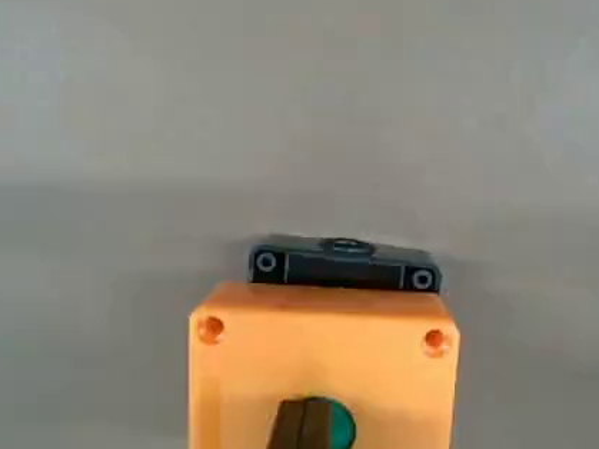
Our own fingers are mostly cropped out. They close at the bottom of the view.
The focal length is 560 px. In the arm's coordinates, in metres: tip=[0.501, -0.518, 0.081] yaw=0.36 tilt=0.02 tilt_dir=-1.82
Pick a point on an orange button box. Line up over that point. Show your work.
Orange button box: pixel (322, 381)
Going straight down, the gripper lands at: (323, 342)
Gap right in the picture ≈ 0.004 m
Gap up in the picture ≈ 0.013 m, after correcting for the viewing angle (in raw pixels, the point is below the landing spot)
Picture right, in the arm's axes = (cos(yaw), sin(yaw)) = (cos(0.36), sin(0.36)) = (0.936, 0.352)
Picture up, in the arm's axes = (-sin(yaw), cos(yaw)) = (-0.352, 0.936)
Move = gap right · picture right + gap up · picture up = 0.004 · (0.936, 0.352) + 0.013 · (-0.352, 0.936) = (-0.001, 0.014) m
New position = tip + move = (0.501, -0.518) + (-0.001, 0.014) = (0.500, -0.504) m
Distance to move = √((-0.001)² + 0.014²) = 0.014 m
Lined up before the move (within 0.02 m)? 0.014 < 0.02, so yes
